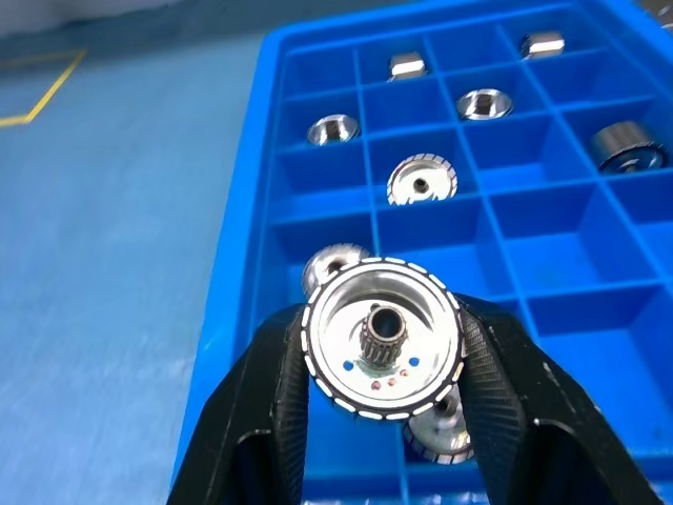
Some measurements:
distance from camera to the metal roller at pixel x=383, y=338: 9 centimetres
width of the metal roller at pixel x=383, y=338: 3 centimetres
